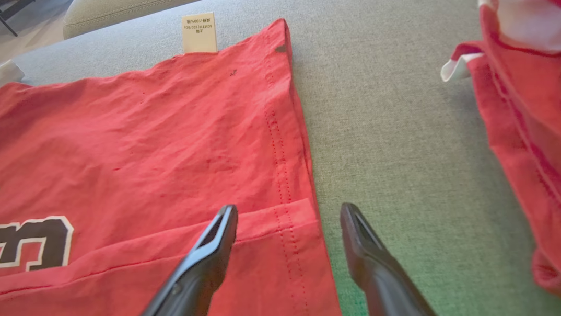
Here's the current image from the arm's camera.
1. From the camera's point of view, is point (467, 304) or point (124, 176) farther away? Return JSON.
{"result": "point (124, 176)"}
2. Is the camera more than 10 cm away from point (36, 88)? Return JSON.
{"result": true}
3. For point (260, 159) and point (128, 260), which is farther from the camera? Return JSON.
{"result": "point (260, 159)"}
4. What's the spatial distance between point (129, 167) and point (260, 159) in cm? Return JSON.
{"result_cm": 8.1}
